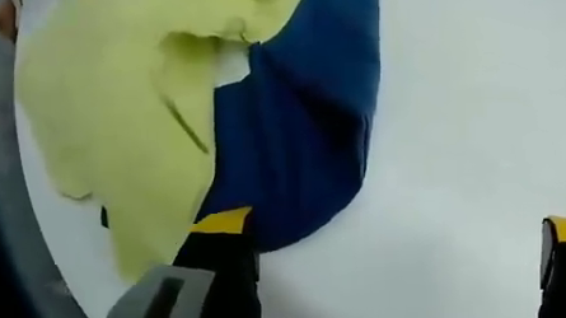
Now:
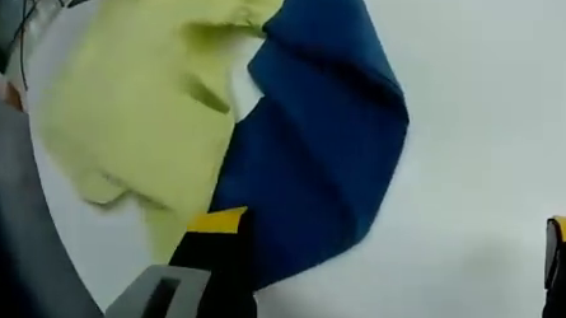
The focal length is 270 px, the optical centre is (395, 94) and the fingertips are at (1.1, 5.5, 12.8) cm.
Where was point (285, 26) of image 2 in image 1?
[286, 51]
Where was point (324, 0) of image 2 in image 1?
[338, 26]
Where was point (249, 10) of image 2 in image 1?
[246, 24]
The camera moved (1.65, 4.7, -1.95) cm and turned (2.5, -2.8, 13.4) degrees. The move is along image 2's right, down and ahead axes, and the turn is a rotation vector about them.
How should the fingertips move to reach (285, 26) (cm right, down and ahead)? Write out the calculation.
Match in image 1: (286, 51)
Lens distortion: too large to triangulate
Estimated depth ≈ 18.0 cm
Right of the camera ≈ -8.0 cm
Down from the camera ≈ -5.0 cm
From the fingertips = (right, down, depth) - fingertips = (-8.0, -5.0, 18.0) - (1.1, 5.5, 12.8) = (-9.1, -10.5, 5.2) cm
Between the fingers? no
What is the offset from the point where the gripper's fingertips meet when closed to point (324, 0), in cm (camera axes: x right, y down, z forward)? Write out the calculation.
Match in image 1: (338, 26)
Lens distortion: too large to triangulate
Estimated depth ≈ 19.8 cm
Right of the camera ≈ -5.6 cm
Down from the camera ≈ -7.4 cm
From the fingertips = (right, down, depth) - fingertips = (-5.6, -7.4, 19.8) - (1.1, 5.5, 12.8) = (-6.7, -12.9, 7.0) cm
Between the fingers? no
